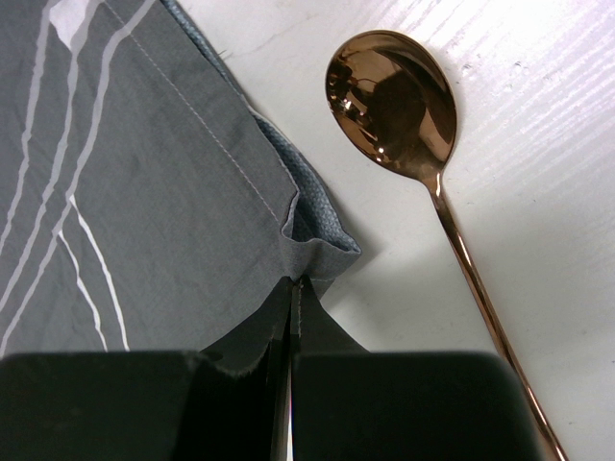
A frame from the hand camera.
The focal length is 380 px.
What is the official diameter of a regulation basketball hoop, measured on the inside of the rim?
18 inches (about 46 cm)

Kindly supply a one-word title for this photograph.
Laundry

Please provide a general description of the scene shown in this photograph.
A grey cloth with pale stripes lies on a white surface, with one of its corners raised near the tips of a dark gripper. To the right of the cloth rests a shiny, copper-coloured spoon. The gripper enters the view from the bottom edge of the image.

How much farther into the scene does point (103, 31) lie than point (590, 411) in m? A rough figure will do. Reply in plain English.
The extra depth of point (103, 31) over point (590, 411) is 0.04 m.

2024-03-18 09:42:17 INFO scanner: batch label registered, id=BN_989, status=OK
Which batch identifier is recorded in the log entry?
BN_989

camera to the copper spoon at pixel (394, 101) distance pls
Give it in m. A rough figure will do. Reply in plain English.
From the look of it, the copper spoon at pixel (394, 101) is 0.12 m from the camera.

